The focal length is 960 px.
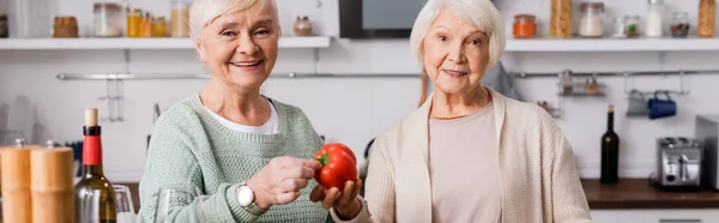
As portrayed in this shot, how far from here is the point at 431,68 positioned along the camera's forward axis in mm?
2109

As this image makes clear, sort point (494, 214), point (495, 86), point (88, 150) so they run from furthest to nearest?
point (495, 86) → point (494, 214) → point (88, 150)

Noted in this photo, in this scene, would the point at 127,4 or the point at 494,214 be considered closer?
the point at 494,214

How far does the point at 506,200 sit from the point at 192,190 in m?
0.68

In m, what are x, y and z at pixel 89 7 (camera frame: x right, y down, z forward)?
(-1.20, -0.46, 4.27)

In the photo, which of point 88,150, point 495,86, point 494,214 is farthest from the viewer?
point 495,86

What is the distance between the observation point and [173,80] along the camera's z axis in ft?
14.2

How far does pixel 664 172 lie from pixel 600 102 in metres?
0.46

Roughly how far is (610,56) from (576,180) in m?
2.28

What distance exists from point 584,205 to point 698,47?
7.19 feet

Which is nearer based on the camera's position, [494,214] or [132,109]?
[494,214]

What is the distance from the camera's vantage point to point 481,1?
2.07 metres

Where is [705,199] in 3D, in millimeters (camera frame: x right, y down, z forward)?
(1385, 353, 3863)

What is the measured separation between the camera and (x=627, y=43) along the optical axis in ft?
13.3

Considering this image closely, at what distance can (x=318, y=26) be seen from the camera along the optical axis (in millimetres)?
4273

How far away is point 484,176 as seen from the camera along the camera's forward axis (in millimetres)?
2084

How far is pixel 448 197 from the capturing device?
6.82ft

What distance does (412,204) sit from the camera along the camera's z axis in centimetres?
209

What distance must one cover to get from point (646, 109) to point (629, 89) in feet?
0.39

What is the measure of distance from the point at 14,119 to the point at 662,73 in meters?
2.92

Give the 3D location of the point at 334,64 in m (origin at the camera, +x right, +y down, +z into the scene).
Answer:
(-0.11, -0.21, 4.31)

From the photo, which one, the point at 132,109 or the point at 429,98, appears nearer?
the point at 429,98

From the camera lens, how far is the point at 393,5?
4129mm
